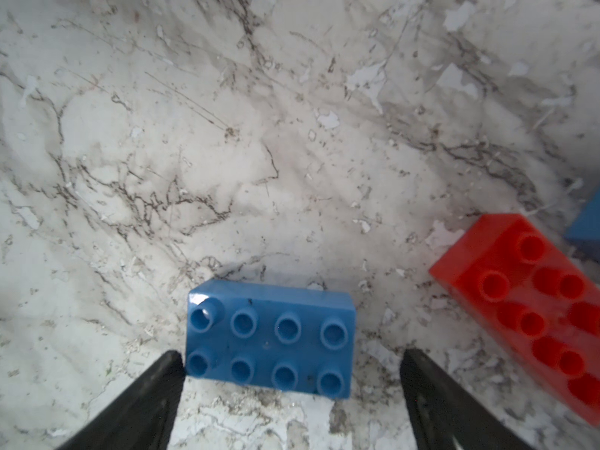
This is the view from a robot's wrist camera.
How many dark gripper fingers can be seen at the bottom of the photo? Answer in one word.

Two

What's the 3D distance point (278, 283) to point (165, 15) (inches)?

Just about 4.9 inches.

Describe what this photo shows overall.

A blue toy brick with round studs sits on a pale, marble-patterned surface with dark veins, near the bottom of the view. A red toy brick lies at an angle on the right and runs out of view, with a bit of something blue at the right edge beside it.

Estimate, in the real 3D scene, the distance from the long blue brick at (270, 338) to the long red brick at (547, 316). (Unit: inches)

Roughly 3.8 inches in a straight line.

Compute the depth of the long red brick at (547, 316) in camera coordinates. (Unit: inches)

About 3.6 inches from the camera.

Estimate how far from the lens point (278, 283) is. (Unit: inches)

Maybe 4.4 inches.

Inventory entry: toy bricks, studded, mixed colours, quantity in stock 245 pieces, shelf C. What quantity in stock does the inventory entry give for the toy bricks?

The entry gives 245 pieces in stock.

